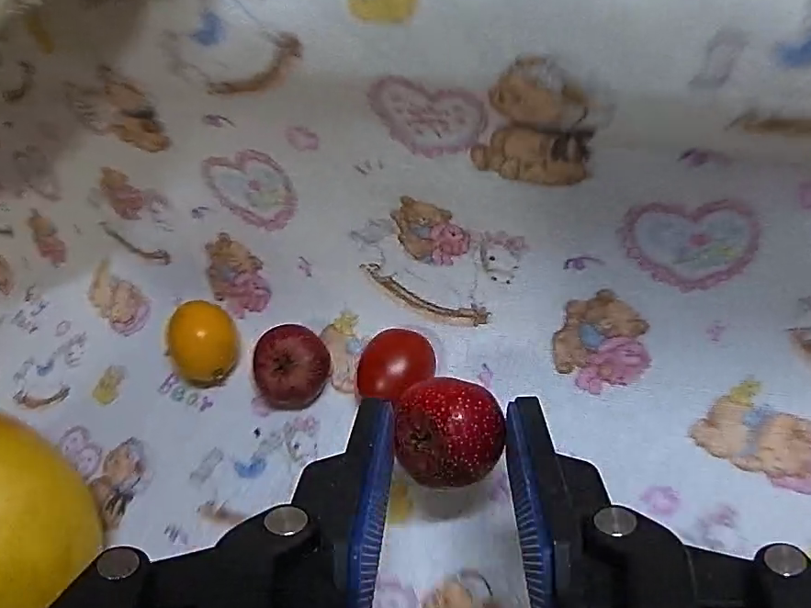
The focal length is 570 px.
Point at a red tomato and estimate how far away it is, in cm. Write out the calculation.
Position in the image: (395, 359)
Endpoints: (358, 364), (435, 364)
Size in pixels = 435 - 358 = 77 px
Physical size ≈ 2.4 cm
Depth = focal length × physical size / size in pixels = 570 × 2.4 / 77 = 17.8 cm
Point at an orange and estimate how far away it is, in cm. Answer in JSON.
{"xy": [201, 334], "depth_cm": 18.3}
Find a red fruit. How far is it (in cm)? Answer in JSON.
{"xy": [451, 425], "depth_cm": 12.4}
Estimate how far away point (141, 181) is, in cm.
18.9
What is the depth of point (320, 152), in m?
0.151
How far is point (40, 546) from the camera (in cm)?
11.0
